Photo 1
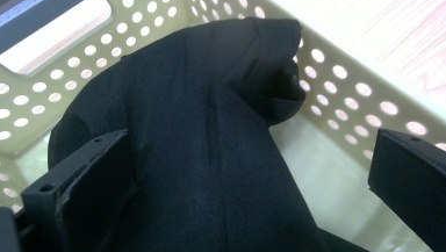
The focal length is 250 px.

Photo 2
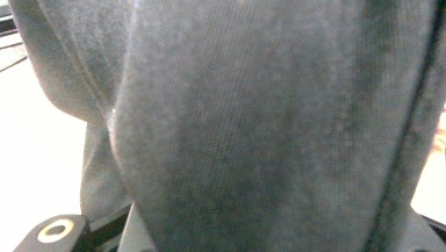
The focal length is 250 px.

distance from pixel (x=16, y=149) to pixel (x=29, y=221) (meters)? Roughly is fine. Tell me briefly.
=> Looks like 0.09 m.
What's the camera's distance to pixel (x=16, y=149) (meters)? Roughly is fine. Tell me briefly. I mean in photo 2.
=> 0.29 m.
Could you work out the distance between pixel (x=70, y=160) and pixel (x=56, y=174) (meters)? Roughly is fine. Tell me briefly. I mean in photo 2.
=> About 0.02 m, straight-line.
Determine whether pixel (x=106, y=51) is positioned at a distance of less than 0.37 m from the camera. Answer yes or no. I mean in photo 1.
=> yes
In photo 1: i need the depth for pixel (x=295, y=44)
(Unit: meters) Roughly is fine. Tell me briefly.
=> Close to 0.12 m.
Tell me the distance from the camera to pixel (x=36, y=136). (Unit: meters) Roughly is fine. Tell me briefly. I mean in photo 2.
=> Around 0.30 m.
